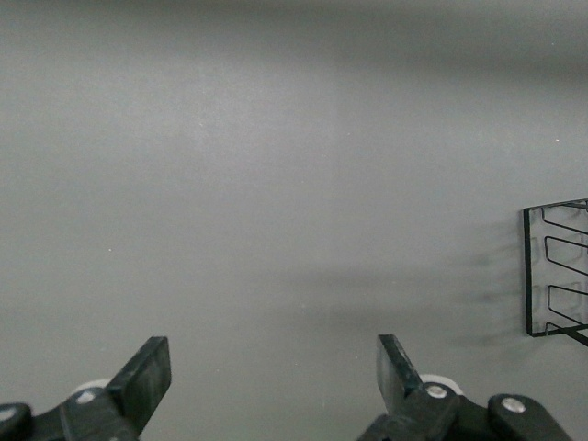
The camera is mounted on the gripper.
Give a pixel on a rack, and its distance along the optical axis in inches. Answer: <556, 270>, 23.8 inches
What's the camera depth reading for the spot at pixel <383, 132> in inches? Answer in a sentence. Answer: Seen from the camera, the spot at pixel <383, 132> lies at a depth of 22.3 inches.
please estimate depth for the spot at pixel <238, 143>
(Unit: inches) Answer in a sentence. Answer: The picture puts the spot at pixel <238, 143> at a depth of 22.1 inches.
